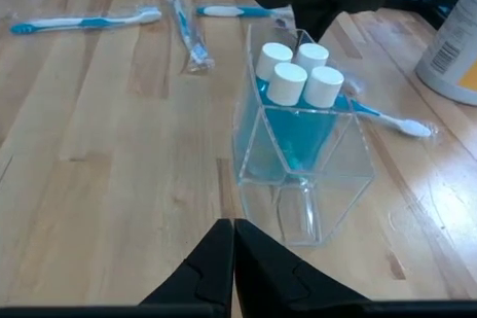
Which object, the white cap near <285, 87> or the toothbrush near <148, 15>, has more distance to the camera?
The toothbrush
How wide is the white cap near <285, 87> where the fingers would close on it?
Roughly 22 millimetres
